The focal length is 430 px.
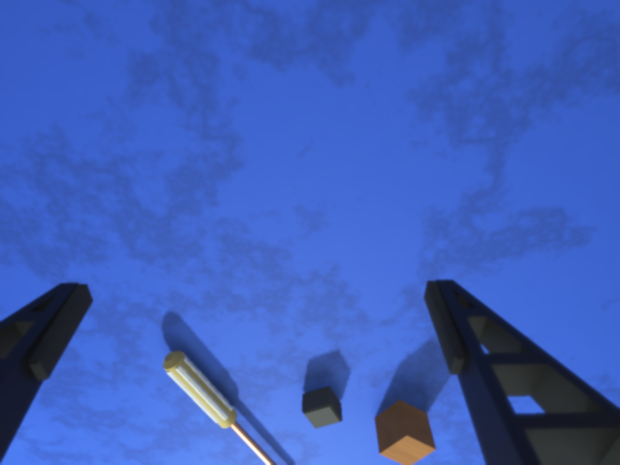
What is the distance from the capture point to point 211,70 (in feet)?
0.530

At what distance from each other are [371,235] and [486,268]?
0.062 m

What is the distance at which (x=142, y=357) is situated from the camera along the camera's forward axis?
248 millimetres

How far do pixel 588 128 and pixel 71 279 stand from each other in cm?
24.6

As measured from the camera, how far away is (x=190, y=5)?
0.150 meters

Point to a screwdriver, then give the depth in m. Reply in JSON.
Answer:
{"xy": [208, 397], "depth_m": 0.249}

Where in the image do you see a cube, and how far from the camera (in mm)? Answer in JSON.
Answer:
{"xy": [404, 433], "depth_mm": 251}

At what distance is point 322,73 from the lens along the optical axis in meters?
0.162

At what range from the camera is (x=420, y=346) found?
0.795 feet

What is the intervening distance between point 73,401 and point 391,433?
199 mm

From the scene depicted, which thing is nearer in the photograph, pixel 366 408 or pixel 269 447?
pixel 366 408

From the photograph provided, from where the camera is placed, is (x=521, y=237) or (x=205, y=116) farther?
(x=521, y=237)

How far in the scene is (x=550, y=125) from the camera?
17.3 centimetres

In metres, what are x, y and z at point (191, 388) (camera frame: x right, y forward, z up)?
(-0.067, 0.243, -0.089)

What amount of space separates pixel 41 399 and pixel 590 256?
0.324m

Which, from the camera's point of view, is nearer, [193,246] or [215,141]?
[215,141]

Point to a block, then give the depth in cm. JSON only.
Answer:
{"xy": [322, 407], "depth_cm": 25.1}

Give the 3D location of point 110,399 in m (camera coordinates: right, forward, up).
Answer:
(-0.125, 0.269, -0.105)

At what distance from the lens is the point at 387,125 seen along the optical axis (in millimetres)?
173

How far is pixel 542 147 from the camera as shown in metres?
0.178
